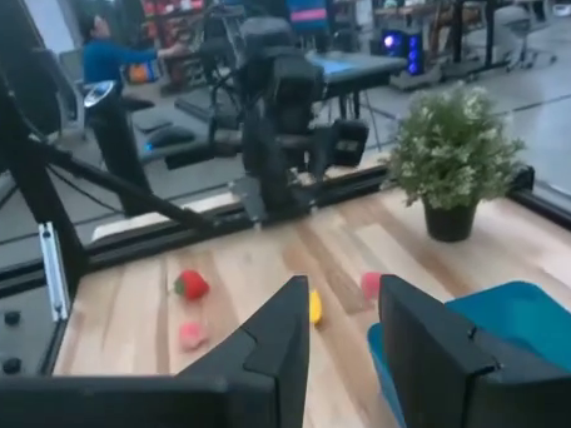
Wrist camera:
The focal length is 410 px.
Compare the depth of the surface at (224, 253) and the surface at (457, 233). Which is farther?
The surface at (224, 253)
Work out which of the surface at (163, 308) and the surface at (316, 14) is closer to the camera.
The surface at (163, 308)
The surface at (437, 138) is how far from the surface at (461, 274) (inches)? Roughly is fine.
7 in
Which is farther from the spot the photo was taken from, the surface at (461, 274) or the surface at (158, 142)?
The surface at (158, 142)
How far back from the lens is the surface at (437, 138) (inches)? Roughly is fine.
20 in
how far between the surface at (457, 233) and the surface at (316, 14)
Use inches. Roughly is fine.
26 in
